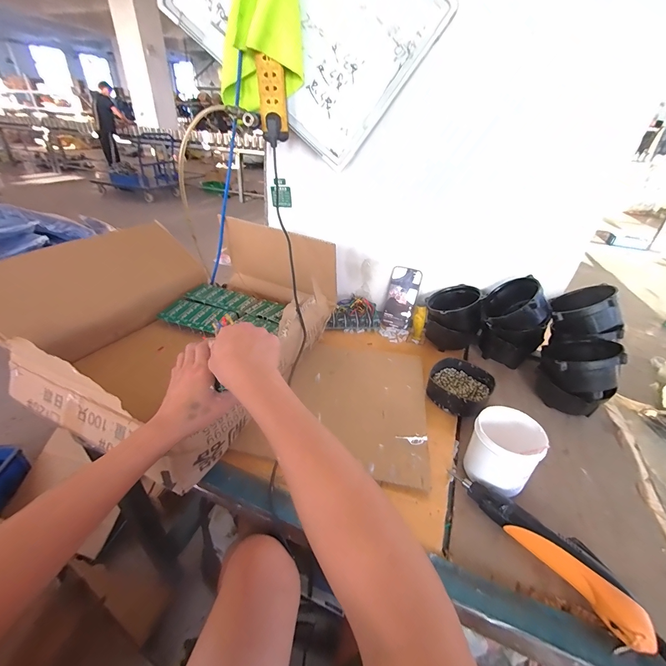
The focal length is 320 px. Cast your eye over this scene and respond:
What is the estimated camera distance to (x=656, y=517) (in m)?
0.483

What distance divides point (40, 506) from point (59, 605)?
0.282 metres

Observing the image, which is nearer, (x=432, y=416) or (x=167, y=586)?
(x=432, y=416)

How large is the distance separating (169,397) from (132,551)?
3.315 feet

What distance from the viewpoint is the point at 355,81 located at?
67.2cm

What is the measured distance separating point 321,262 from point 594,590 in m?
0.674

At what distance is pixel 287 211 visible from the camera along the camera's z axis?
922 mm

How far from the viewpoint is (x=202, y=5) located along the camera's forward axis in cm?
67.4

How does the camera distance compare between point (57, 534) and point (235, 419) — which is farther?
point (235, 419)

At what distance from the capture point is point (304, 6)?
0.627 metres

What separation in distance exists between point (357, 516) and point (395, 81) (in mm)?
792

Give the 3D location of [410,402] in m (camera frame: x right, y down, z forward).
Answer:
(0.155, 0.139, 0.639)

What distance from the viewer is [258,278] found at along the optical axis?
37.46 inches

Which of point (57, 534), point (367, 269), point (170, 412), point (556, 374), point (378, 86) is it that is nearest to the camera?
point (57, 534)

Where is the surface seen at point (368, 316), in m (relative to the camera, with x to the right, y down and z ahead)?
(0.098, -0.047, 0.890)

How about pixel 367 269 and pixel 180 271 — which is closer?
pixel 180 271

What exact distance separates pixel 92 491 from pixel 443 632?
0.338 m

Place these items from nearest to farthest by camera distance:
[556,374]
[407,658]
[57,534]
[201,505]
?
1. [407,658]
2. [57,534]
3. [556,374]
4. [201,505]

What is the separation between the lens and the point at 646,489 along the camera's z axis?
0.515 m

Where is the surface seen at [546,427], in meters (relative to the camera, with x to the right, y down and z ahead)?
(0.421, 0.186, 0.630)

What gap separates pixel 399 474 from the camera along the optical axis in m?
0.507

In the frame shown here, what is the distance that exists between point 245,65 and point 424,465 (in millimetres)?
857

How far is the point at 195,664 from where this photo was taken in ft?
1.126
